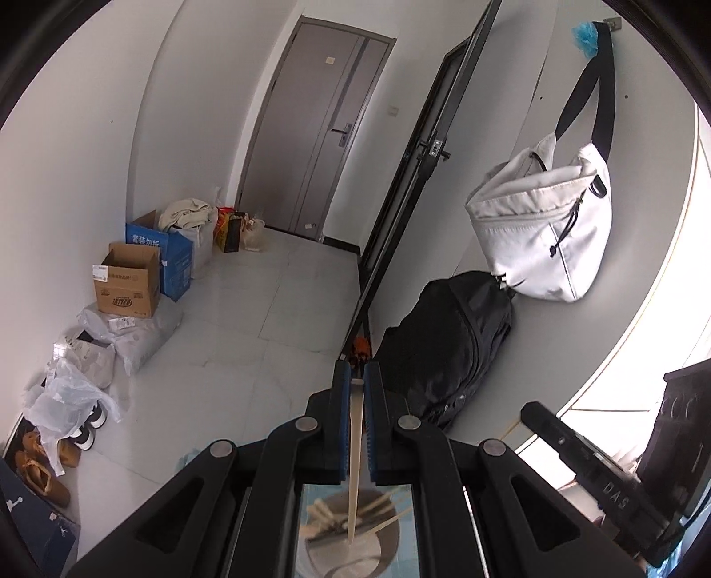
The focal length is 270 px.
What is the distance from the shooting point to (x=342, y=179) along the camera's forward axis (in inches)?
84.97

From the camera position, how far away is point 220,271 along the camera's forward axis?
1493 mm

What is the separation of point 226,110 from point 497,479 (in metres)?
2.084

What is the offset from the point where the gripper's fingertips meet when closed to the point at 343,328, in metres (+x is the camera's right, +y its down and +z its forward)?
(-0.062, 0.101, 1.355)

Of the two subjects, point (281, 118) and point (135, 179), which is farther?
point (281, 118)

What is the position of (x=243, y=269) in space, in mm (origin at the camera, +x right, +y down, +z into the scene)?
(-696, -214, 1616)

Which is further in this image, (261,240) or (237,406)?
(261,240)

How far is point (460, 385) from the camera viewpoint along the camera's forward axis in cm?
45.2

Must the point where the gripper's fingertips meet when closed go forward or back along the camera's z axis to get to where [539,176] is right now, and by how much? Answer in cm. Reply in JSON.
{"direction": "forward", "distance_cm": 12.7}

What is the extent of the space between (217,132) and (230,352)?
4.781ft

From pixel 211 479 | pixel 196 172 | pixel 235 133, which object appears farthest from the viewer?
pixel 235 133

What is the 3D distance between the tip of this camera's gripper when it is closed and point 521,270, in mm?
351

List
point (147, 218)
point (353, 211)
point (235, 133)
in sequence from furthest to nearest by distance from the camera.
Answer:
point (353, 211) > point (235, 133) > point (147, 218)

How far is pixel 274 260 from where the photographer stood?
1861 mm

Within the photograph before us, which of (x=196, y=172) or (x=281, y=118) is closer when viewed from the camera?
(x=196, y=172)

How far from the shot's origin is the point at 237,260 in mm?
1668

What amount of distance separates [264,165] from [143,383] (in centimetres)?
197.9

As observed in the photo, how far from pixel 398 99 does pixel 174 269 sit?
204.7 cm

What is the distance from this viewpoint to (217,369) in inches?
37.89

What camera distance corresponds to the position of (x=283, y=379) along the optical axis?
1.055m

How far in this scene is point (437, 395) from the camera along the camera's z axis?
475 mm

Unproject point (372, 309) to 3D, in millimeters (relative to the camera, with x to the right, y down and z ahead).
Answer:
(98, 31, 1544)

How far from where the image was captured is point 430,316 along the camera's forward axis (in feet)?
1.764

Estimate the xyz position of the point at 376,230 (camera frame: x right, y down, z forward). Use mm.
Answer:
(175, -582, 2142)

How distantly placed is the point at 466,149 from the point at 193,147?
4.764ft

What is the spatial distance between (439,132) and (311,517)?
976 mm

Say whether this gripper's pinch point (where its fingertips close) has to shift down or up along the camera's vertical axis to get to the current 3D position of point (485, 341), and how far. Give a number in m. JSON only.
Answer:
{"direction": "down", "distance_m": 0.032}
